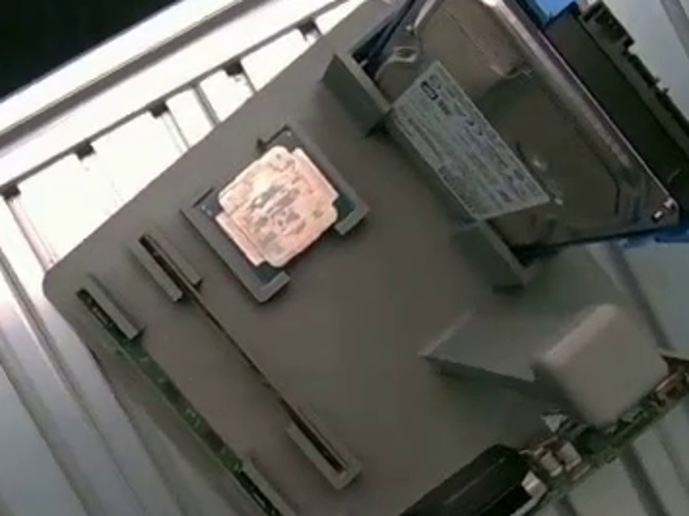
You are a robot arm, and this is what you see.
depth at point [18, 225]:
34.4 centimeters
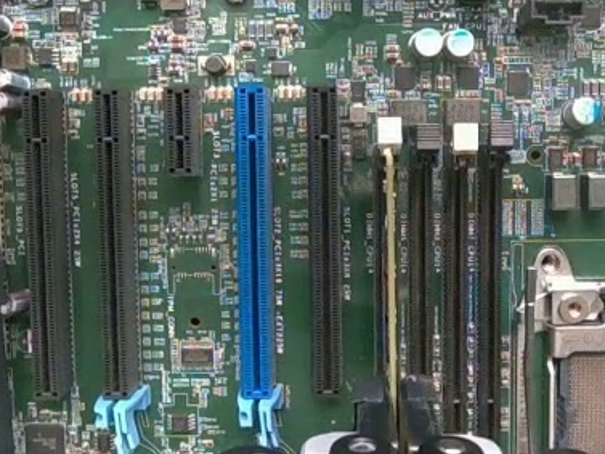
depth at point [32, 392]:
20.3 centimeters
